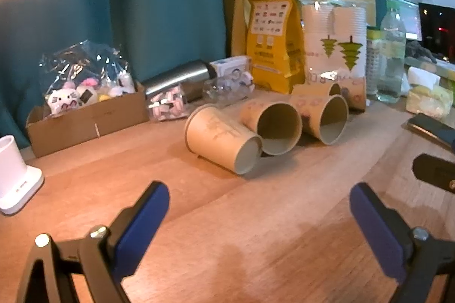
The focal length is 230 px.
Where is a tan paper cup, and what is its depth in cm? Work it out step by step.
Position in the image: (216, 137)
Edges: (187, 120), (259, 156)
Size in pixels = √((259 - 187)² + (156 - 120)²) = 80 px
True size ≈ 10.1 cm
Depth = focal length × true size / size in pixels = 230 × 10.1 / 80 = 29.0 cm
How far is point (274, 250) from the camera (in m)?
0.181
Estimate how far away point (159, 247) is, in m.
0.177
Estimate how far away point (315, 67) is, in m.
0.489
